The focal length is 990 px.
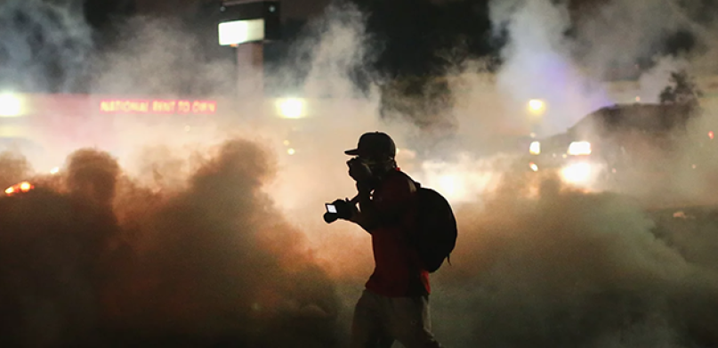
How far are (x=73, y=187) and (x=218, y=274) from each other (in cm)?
149

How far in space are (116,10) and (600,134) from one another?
166 ft

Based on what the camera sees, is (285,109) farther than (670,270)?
Yes

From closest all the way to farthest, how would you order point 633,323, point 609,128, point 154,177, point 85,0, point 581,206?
point 633,323
point 154,177
point 581,206
point 609,128
point 85,0

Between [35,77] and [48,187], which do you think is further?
[35,77]

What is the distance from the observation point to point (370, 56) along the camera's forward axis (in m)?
15.9

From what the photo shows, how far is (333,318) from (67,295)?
2.08 m

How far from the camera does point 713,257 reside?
37.3ft

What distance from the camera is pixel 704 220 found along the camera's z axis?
595 inches

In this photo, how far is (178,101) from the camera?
16.5m

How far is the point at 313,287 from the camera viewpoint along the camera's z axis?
8.58 metres

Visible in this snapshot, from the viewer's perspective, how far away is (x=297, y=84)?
52.5ft

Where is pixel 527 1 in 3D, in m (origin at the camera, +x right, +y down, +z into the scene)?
(2.54, -2.61, 14.99)

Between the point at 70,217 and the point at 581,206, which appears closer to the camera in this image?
the point at 70,217

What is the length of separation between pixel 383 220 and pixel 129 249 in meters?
4.11

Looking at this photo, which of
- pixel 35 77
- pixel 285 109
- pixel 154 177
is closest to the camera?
pixel 154 177

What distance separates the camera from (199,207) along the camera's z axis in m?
8.97

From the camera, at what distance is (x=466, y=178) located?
14483 millimetres

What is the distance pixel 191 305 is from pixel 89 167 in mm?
1727

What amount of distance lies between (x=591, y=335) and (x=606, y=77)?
1010 centimetres

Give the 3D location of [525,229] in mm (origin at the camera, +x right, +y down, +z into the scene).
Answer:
(1867, 619, 11058)

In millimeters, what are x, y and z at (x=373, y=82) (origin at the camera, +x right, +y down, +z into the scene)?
(222, -1408, 15339)

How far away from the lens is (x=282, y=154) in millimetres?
13342
